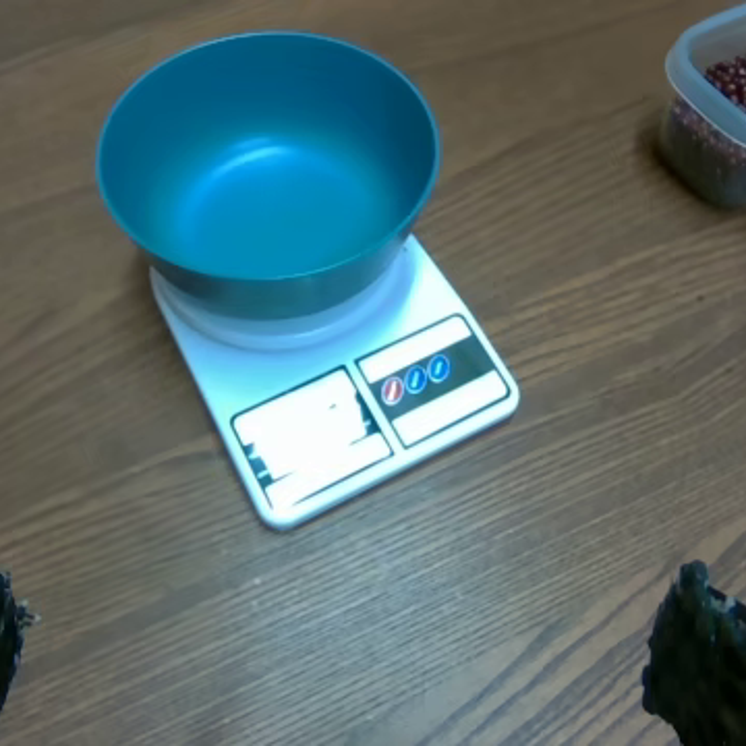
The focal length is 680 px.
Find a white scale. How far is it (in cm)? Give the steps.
Location: (347, 390)
Edge pixels: (207, 407), (448, 286)
Apparent size = √((448 - 207)² + (407 - 286)²) = 270 px
Physical size ≈ 15.0 cm
Distance = focal length · physical size / apparent size = 680 · 15.0 / 270 = 37.8 cm
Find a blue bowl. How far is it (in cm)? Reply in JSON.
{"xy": [268, 164], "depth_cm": 40.1}
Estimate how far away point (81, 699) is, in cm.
30.3
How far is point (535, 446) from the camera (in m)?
0.363
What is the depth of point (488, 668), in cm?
31.0
